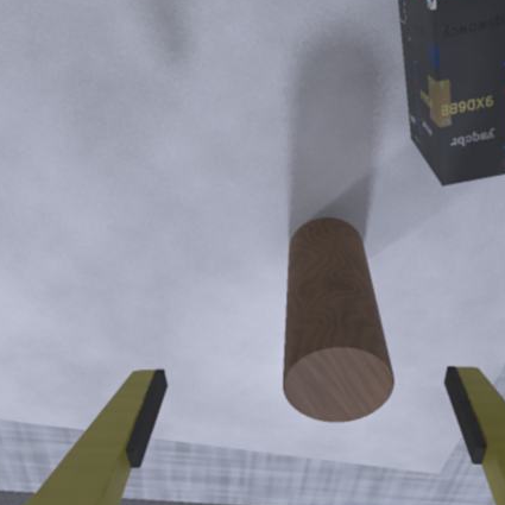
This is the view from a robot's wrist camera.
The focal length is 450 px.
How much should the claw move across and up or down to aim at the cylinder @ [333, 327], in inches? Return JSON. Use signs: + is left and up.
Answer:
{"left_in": -0.3, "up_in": 0.4}
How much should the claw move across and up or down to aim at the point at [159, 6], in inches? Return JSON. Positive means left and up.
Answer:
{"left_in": 1.7, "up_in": 3.3}
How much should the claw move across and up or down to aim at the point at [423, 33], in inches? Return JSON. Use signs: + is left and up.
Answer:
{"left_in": -1.2, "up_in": 3.1}
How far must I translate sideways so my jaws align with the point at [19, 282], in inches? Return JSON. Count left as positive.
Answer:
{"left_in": 4.7}
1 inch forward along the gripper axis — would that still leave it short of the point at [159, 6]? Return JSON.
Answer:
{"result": true}
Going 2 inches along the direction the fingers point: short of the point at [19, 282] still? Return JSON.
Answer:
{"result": true}
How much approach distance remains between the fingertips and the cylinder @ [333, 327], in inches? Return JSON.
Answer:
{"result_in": 0.3}
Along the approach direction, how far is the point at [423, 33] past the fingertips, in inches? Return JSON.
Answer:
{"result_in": 1.5}
